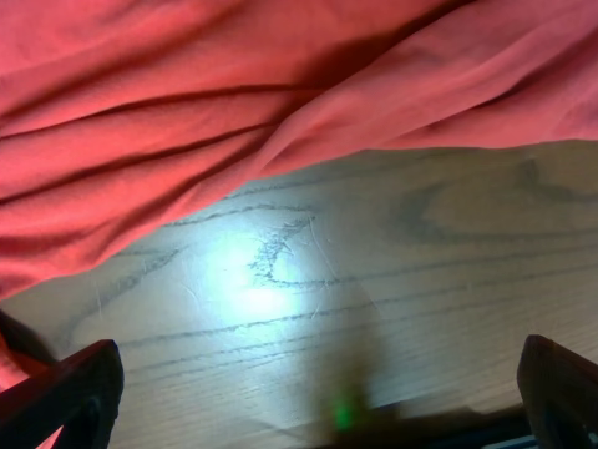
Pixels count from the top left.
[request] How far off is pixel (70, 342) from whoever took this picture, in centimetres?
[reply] 26.9
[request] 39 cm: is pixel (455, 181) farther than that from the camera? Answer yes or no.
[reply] No
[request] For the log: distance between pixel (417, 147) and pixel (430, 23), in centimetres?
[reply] 6.4
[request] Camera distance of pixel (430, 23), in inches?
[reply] 8.0
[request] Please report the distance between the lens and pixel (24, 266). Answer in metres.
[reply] 0.246
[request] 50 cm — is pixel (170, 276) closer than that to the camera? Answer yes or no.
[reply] Yes
